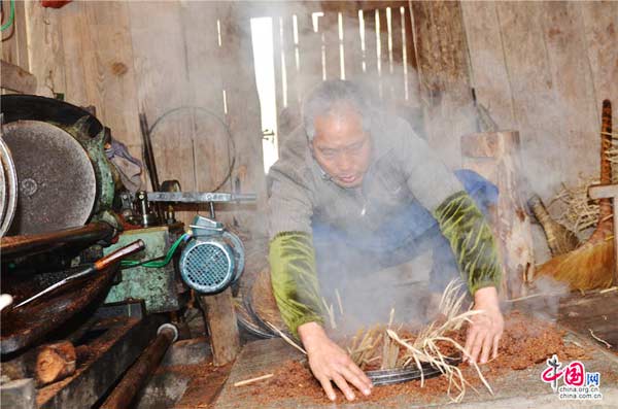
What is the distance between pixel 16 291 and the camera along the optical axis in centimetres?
292

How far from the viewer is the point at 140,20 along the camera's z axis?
5547mm

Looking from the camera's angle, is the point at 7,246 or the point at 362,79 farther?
the point at 362,79

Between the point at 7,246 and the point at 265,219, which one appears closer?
the point at 7,246

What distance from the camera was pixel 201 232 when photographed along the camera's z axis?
12.1 ft

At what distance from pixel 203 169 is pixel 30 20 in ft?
6.22

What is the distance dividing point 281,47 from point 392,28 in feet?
3.40

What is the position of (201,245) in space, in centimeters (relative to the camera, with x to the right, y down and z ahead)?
(-63, 24, 364)

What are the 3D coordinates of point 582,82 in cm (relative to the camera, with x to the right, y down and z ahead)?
(247, -110, 564)

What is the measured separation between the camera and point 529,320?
3.38 m

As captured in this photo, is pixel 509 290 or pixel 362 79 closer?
pixel 509 290

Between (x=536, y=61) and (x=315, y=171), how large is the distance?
3.11m

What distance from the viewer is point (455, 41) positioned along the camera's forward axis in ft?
18.3

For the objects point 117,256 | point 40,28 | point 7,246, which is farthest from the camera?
point 40,28

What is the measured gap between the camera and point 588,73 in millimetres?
5641

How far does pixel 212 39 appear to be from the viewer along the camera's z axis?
560cm

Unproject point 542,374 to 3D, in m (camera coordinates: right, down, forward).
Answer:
(0.98, 0.71, 2.62)

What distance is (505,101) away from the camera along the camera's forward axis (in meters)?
5.69

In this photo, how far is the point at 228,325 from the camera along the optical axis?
154 inches

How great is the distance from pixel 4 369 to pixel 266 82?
3.91 m

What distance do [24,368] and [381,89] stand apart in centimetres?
417

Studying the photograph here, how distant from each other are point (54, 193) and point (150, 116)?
2291 mm

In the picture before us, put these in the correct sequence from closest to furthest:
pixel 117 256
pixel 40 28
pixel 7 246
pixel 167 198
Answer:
1. pixel 7 246
2. pixel 117 256
3. pixel 167 198
4. pixel 40 28
